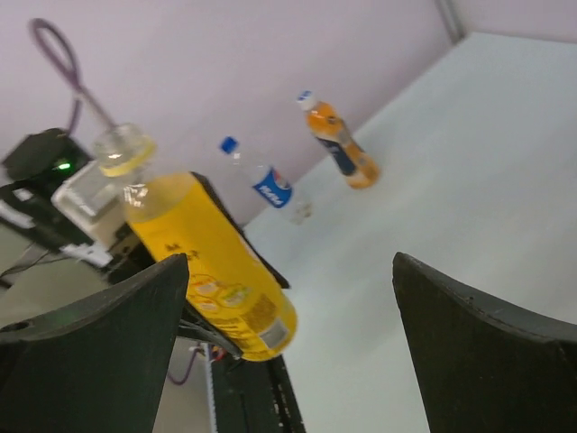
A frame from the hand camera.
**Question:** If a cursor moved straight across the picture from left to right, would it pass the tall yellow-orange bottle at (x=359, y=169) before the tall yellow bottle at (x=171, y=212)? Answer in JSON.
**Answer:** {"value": "no"}

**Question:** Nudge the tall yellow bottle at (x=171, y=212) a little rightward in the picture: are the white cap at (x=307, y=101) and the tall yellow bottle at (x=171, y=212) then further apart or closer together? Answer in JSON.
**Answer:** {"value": "closer together"}

